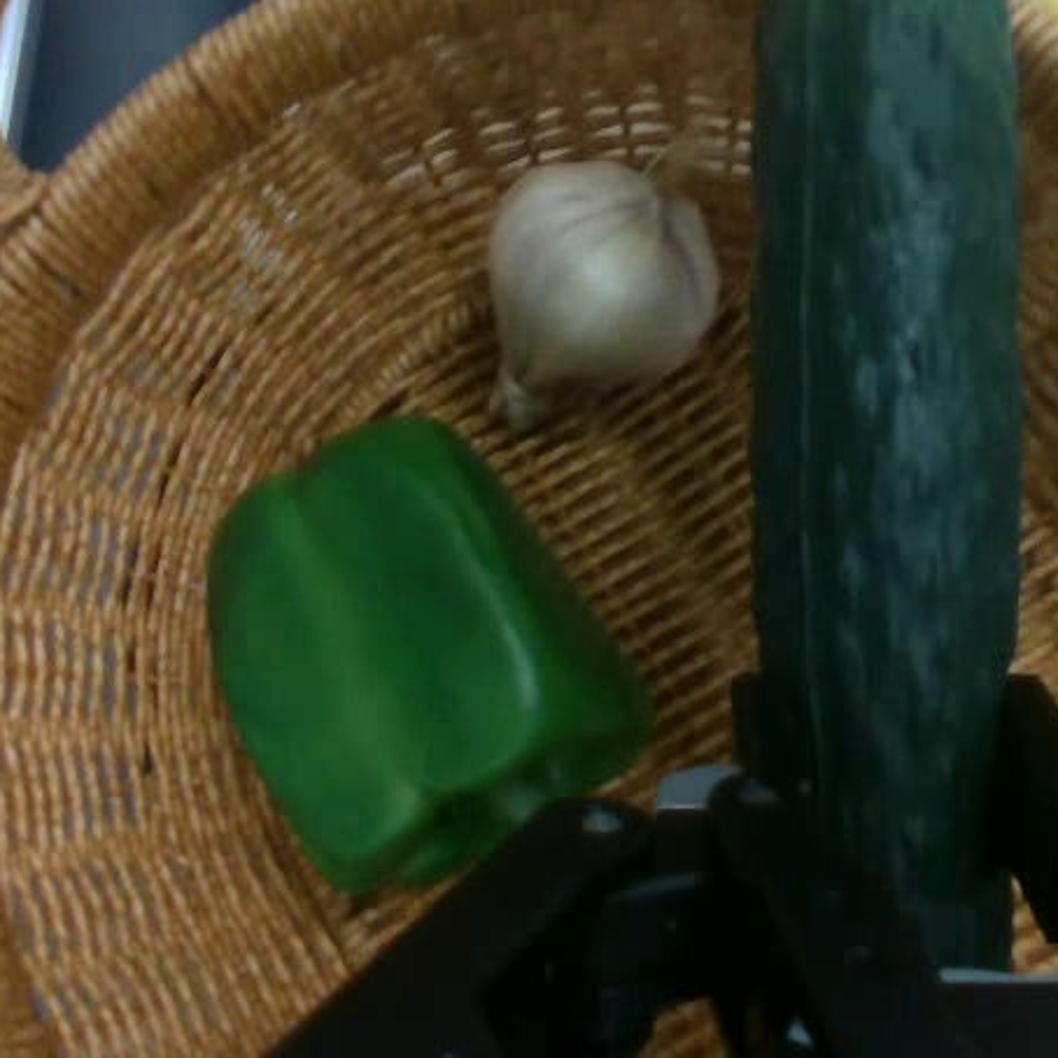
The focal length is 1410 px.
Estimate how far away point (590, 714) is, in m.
0.250
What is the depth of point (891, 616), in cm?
15.4
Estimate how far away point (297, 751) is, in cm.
24.8
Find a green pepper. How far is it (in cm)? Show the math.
Location: (415, 651)
Opposite edges: (245, 745), (553, 560)
Apparent size = √((553 - 245)² + (745 - 560)²) = 359 px
Actual size ≈ 6.5 cm
Depth = focal length · actual size / apparent size = 1410 · 6.5 / 359 = 25.5 cm
